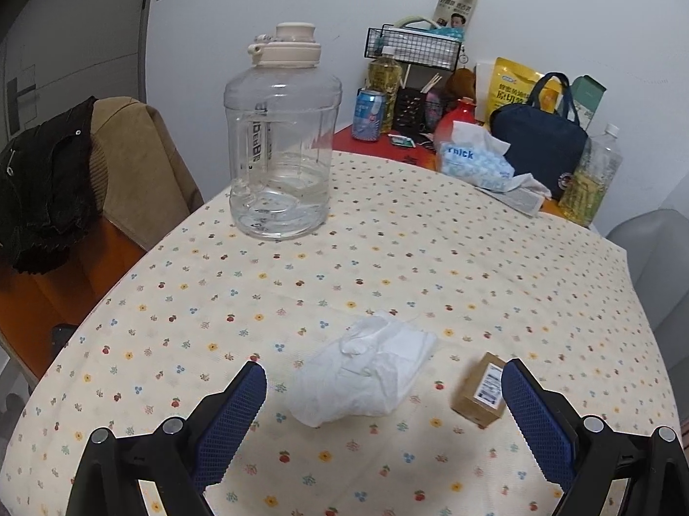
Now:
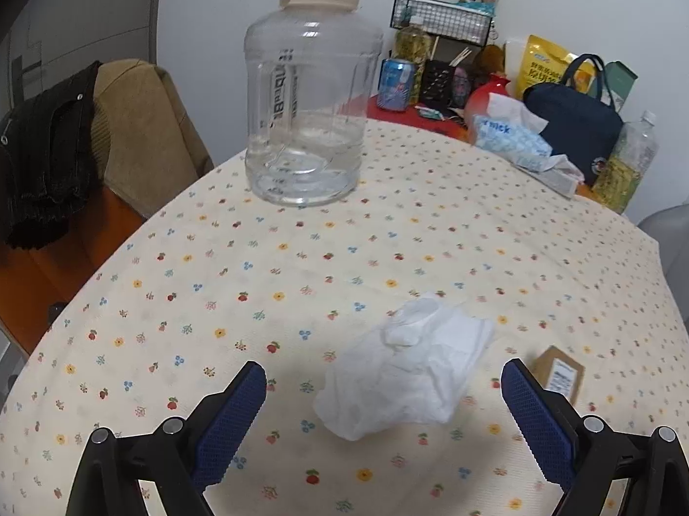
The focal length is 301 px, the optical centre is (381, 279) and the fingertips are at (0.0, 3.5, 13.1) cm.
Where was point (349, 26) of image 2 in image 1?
[311, 83]
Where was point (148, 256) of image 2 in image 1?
[150, 284]
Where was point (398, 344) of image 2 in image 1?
[351, 353]
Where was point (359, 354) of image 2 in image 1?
[321, 361]
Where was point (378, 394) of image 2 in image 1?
[334, 392]
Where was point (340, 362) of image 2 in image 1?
[306, 368]
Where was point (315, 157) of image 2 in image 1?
[289, 197]
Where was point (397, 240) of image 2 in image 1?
[358, 267]
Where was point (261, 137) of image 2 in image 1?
[241, 180]
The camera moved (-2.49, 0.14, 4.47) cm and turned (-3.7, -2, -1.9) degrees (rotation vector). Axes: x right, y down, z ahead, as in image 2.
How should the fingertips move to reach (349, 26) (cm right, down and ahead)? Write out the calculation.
Same point in image 1: (311, 83)
Lens distortion: too large to triangulate
Depth by eye: about 17.2 cm
Right of the camera: about -2.5 cm
Down from the camera: about -20.0 cm
Offset = (right, down, depth) - fingertips = (-2.5, -20.0, 17.2) - (0.0, 3.5, 13.1) = (-2.5, -23.5, 4.1) cm
Is that point where the fingertips would close? no
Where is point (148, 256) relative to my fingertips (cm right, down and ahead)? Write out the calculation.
Same point in image 1: (150, 284)
Lens distortion: too large to triangulate
Depth by eye: about 19.2 cm
Right of the camera: about -19.2 cm
Down from the camera: about -2.0 cm
Offset = (right, down, depth) - fingertips = (-19.2, -2.0, 19.2) - (0.0, 3.5, 13.1) = (-19.2, -5.5, 6.1) cm
Is that point where the fingertips would close? no
